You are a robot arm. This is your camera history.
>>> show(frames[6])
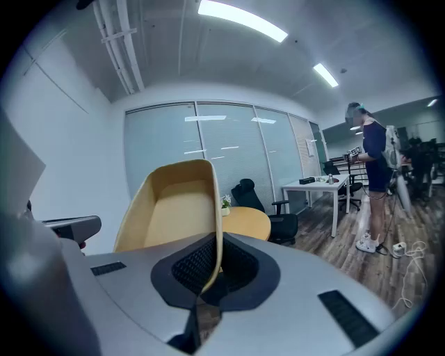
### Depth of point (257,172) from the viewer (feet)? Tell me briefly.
Looks like 5 ft.

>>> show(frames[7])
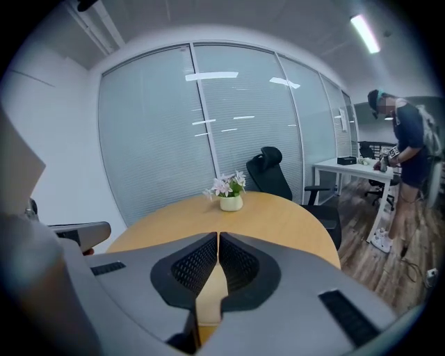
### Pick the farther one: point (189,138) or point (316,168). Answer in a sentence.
Point (316,168) is farther.

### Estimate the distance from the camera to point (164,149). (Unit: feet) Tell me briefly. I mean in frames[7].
Maybe 3 ft.

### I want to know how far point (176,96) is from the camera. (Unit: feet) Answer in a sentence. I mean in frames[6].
That's 4 ft.

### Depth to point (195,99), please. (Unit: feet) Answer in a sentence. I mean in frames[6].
I'd say 4 ft.

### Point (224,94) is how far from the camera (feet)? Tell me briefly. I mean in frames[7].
Roughly 3 ft from the viewpoint.

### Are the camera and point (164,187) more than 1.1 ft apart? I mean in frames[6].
No

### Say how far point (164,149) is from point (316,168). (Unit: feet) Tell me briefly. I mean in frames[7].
roughly 6 ft

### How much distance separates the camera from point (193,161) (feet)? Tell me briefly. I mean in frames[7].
3 ft, roughly.

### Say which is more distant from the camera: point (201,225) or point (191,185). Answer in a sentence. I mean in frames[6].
My answer is point (191,185).

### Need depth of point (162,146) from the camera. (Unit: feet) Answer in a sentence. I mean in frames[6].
It's roughly 4 ft from the lens.

